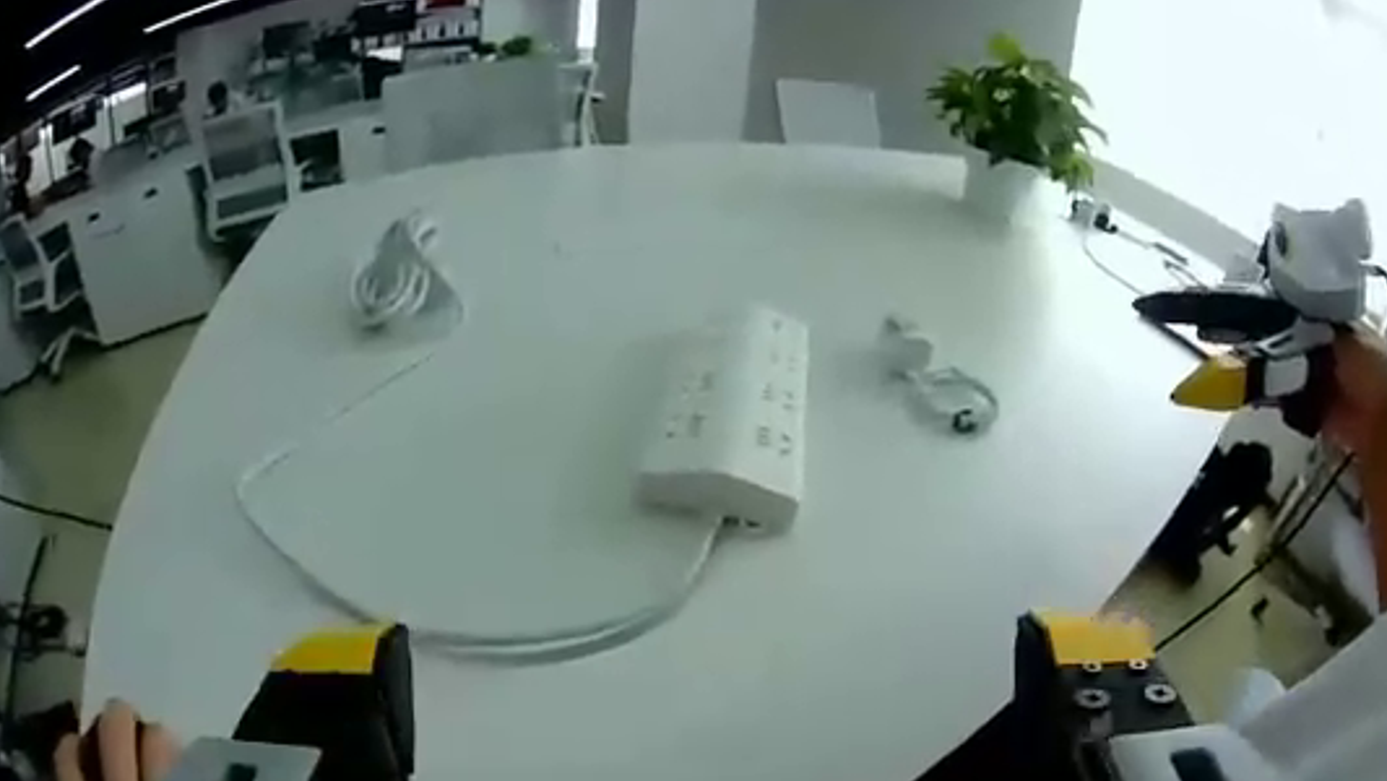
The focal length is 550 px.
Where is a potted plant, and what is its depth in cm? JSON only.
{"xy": [1016, 110], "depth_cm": 77.0}
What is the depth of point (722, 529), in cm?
29.2
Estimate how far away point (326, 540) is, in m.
0.249
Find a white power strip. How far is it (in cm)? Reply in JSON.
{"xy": [724, 449], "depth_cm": 30.0}
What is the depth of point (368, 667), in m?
0.076
